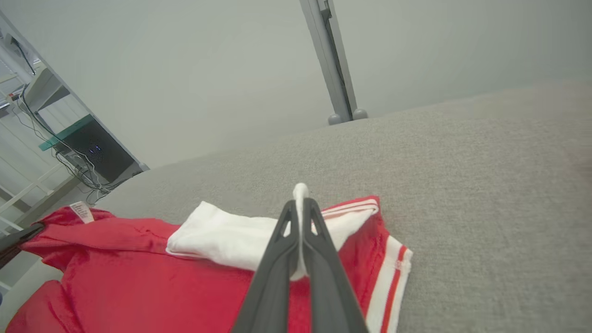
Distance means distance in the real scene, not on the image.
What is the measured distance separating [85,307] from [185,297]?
0.448 feet

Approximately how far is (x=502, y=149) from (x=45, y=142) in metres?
2.56

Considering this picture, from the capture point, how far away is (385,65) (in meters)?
0.56

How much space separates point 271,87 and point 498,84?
0.57 meters

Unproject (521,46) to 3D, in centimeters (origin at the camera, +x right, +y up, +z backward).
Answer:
(48.1, 28.5, -44.6)

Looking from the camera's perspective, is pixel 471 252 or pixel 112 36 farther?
pixel 112 36

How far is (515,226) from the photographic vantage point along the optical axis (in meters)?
0.14

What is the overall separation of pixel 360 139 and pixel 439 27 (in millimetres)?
404

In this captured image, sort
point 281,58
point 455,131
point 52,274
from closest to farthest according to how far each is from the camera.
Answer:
point 455,131 < point 52,274 < point 281,58

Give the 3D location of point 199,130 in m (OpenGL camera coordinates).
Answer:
(-0.364, 0.203, -0.888)

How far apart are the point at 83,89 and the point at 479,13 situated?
4.294 feet

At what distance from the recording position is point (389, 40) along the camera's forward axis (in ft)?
1.70

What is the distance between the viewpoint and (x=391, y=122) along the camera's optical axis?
30.1 cm

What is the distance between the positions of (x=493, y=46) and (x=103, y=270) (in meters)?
0.78

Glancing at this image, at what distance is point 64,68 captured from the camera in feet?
2.77

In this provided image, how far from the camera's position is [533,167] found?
166 millimetres

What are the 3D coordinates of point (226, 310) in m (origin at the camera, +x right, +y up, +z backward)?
(-0.047, -0.091, -0.160)

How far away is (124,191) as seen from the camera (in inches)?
20.47

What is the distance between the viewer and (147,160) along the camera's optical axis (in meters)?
1.12

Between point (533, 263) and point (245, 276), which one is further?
point (245, 276)

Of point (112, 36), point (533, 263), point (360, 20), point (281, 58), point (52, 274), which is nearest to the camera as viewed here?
point (533, 263)

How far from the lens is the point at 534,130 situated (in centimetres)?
19.5
